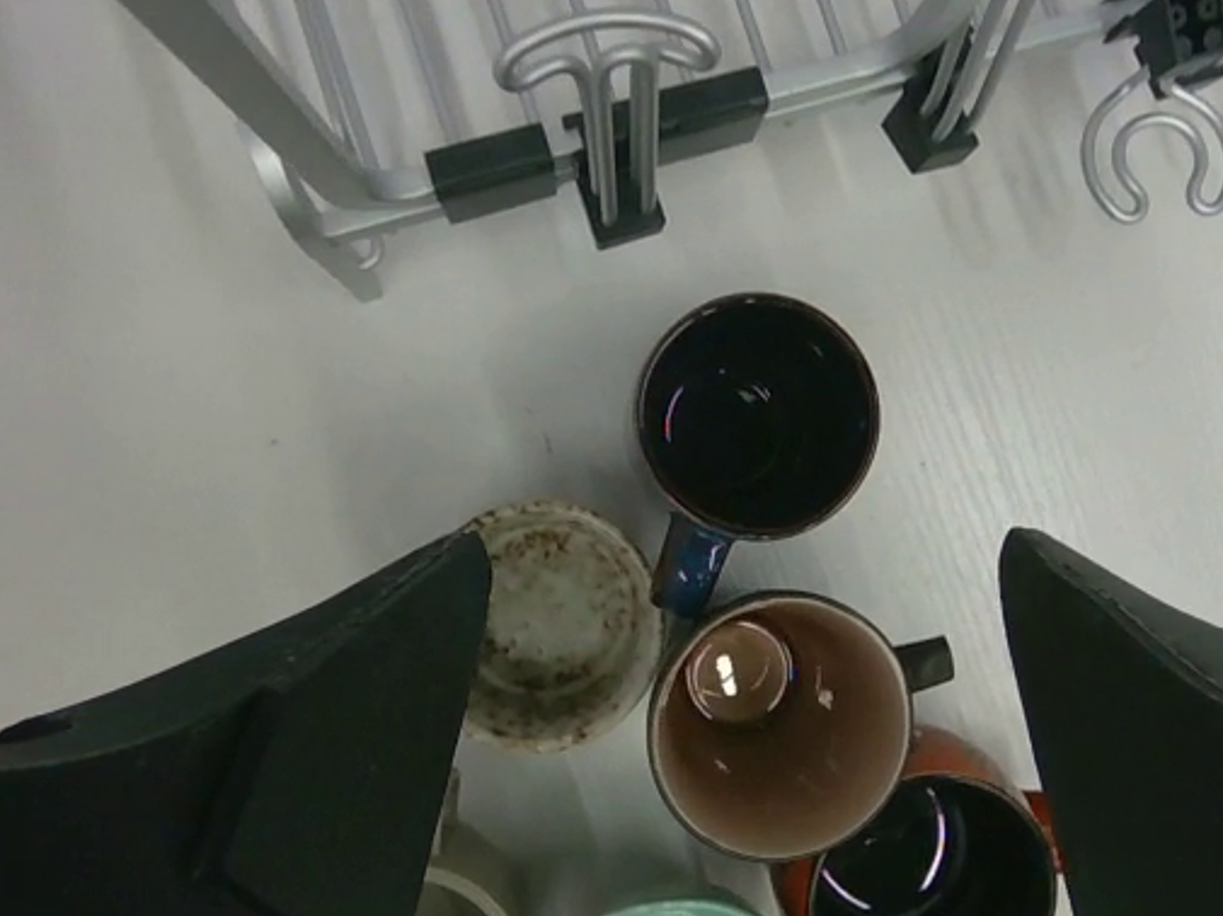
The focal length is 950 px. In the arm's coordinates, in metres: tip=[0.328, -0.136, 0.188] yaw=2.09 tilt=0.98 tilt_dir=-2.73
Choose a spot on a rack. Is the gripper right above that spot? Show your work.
Rack: pixel (456, 35)
Where the gripper would land: (691, 548)
Error right in the picture: about -0.073 m
Error up in the picture: about 0.167 m
Picture right, in the arm's axes = (cos(yaw), sin(yaw)) = (cos(2.09), sin(2.09)) = (-0.496, 0.868)
Picture up, in the arm's axes = (-sin(yaw), cos(yaw)) = (-0.868, -0.496)
Move = error right * picture right + error up * picture up = -0.073 * (-0.496, 0.868) + 0.167 * (-0.868, -0.496) = (-0.109, -0.146) m
Goal = tip + move = (0.328, -0.136) + (-0.109, -0.146) = (0.219, -0.282) m
Length of the move = sqrt((-0.109)^2 + (-0.146)^2) = 0.182 m
Lined up (within 0.02 m)? 0.182 >= 0.02, so no
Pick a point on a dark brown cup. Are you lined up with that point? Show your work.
Dark brown cup: pixel (783, 723)
Where the gripper would land: (691, 548)
Error right in the picture: about 0.034 m
Error up in the picture: about -0.057 m
Picture right, in the arm's axes = (cos(yaw), sin(yaw)) = (cos(2.09), sin(2.09)) = (-0.496, 0.868)
Picture up, in the arm's axes = (-sin(yaw), cos(yaw)) = (-0.868, -0.496)
Move = error right * picture right + error up * picture up = 0.034 * (-0.496, 0.868) + (-0.057) * (-0.868, -0.496) = (0.033, 0.058) m
Goal = tip + move = (0.328, -0.136) + (0.033, 0.058) = (0.361, -0.078) m
Length of the move = sqrt(0.033^2 + 0.058^2) = 0.067 m
Lined up (within 0.02 m)? 0.067 >= 0.02, so no
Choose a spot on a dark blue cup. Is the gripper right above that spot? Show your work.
Dark blue cup: pixel (756, 398)
Where the gripper would land: (691, 548)
Error right in the picture: about 0.026 m
Error up in the picture: about 0.047 m
Picture right, in the arm's axes = (cos(yaw), sin(yaw)) = (cos(2.09), sin(2.09)) = (-0.496, 0.868)
Picture up, in the arm's axes = (-sin(yaw), cos(yaw)) = (-0.868, -0.496)
Move = error right * picture right + error up * picture up = 0.026 * (-0.496, 0.868) + 0.047 * (-0.868, -0.496) = (-0.054, -0.001) m
Goal = tip + move = (0.328, -0.136) + (-0.054, -0.001) = (0.274, -0.137) m
Length of the move = sqrt((-0.054)^2 + (-0.001)^2) = 0.054 m
Lined up (within 0.02 m)? 0.054 >= 0.02, so no
